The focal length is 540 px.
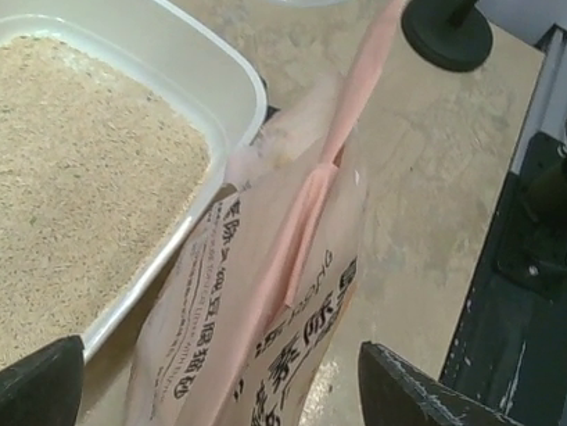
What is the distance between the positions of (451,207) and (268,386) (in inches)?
15.87

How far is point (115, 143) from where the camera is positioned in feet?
1.562

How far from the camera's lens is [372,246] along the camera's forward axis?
20.16 inches

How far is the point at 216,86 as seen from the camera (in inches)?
19.22

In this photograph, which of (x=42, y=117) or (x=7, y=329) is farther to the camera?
(x=42, y=117)

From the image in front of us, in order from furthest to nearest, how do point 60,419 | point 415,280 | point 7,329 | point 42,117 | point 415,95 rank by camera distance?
point 415,95 > point 415,280 > point 42,117 > point 7,329 > point 60,419

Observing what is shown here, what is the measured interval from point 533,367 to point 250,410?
38.7 cm

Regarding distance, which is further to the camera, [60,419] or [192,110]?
[192,110]

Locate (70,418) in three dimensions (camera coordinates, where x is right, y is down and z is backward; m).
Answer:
(-0.054, 0.051, -0.128)

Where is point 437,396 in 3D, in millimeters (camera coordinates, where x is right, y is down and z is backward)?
(30, 35, -103)

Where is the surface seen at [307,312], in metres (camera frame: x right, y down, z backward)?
(0.009, 0.039, -0.208)

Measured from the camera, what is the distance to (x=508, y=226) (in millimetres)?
559

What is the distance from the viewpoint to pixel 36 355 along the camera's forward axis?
121 mm

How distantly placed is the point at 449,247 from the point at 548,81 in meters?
0.299

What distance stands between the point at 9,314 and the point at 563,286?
50.7cm

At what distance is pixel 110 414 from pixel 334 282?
243mm

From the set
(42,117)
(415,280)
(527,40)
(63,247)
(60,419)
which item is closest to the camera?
(60,419)

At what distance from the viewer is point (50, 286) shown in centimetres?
40.1

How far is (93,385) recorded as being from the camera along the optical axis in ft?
1.257

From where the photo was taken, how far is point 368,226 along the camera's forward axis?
1.710 feet

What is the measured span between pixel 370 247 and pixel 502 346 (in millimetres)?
149

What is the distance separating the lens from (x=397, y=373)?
0.383 feet

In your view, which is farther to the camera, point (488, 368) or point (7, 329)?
point (488, 368)
